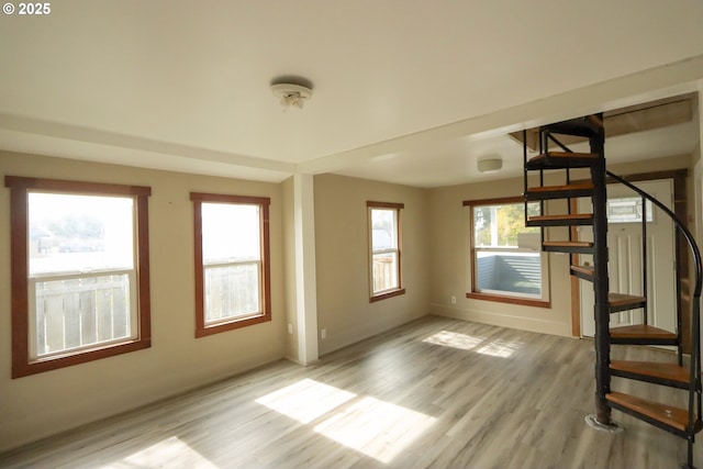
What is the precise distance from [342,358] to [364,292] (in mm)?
1059

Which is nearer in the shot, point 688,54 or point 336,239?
point 688,54

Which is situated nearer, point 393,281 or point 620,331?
point 620,331

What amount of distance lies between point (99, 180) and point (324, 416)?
2796 millimetres

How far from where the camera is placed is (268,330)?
13.2 ft

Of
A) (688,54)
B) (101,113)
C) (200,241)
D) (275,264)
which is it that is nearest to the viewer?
(688,54)

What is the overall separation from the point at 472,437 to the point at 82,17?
10.6 ft

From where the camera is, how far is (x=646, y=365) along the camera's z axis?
2514mm

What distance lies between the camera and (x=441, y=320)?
572 centimetres

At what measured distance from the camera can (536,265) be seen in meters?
5.11

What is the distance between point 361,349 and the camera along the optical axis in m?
4.37

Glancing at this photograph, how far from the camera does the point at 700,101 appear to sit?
1785mm

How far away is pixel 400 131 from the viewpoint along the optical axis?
2748 millimetres

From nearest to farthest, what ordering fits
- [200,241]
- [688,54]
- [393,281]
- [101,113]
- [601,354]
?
[688,54] → [101,113] → [601,354] → [200,241] → [393,281]

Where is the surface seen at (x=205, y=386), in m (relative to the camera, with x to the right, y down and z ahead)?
(-1.50, 1.56, 3.41)

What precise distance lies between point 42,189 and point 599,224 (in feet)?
14.2

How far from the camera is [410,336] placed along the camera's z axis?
4.86 meters

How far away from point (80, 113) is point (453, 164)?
3.56 m

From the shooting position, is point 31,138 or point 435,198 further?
point 435,198

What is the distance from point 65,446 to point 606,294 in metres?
4.23

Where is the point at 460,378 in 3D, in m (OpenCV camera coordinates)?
(1.14, 1.50, 3.44)

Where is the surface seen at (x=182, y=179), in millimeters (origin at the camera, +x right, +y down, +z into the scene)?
(-1711, -557, 3357)

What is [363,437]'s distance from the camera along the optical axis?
2480 millimetres
